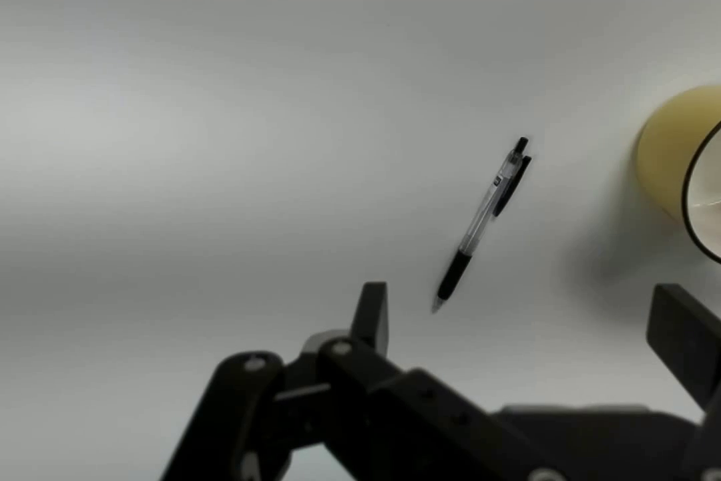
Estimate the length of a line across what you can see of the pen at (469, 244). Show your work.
True size ≈ 14.8 cm
Edges: (433, 311), (527, 140)
Size in the image = √((527 − 433)² + (311 − 140)²) = 195 px
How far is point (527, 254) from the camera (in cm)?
36.5
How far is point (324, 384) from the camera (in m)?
0.111
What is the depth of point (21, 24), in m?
0.305
